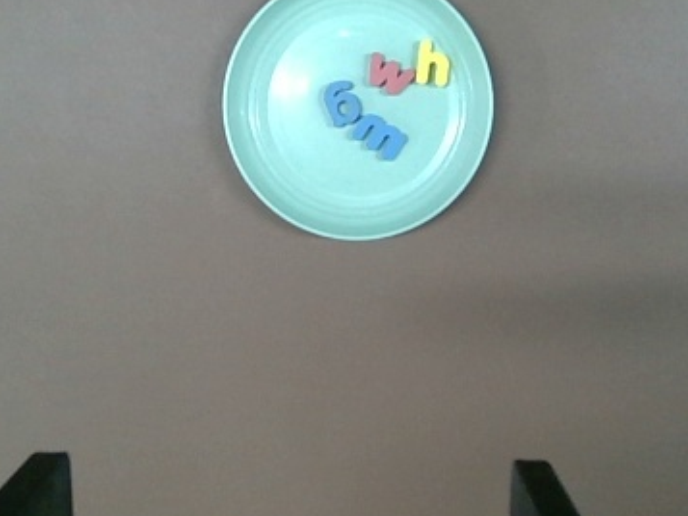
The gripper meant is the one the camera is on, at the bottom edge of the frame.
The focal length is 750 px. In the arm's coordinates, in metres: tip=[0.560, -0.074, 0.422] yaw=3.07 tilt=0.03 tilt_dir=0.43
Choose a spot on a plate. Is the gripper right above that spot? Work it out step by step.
Plate: at (357, 91)
Where the gripper would land: (340, 241)
Error right in the image ≈ 0.015 m
Error up in the image ≈ 0.113 m
Image right, in the arm's axes = (cos(yaw), sin(yaw)) = (cos(3.07), sin(3.07)) = (-0.997, 0.072)
Image up, in the arm's axes = (-sin(yaw), cos(yaw)) = (-0.072, -0.997)
Move = error right * image right + error up * image up = 0.015 * (-0.997, 0.072) + 0.113 * (-0.072, -0.997) = (-0.023, -0.112) m
New position = tip + move = (0.560, -0.074) + (-0.023, -0.112) = (0.537, -0.186) m
Distance to move = sqrt((-0.023)^2 + (-0.112)^2) = 0.114 m
Lined up (within 0.02 m)? 0.114 >= 0.02, so no
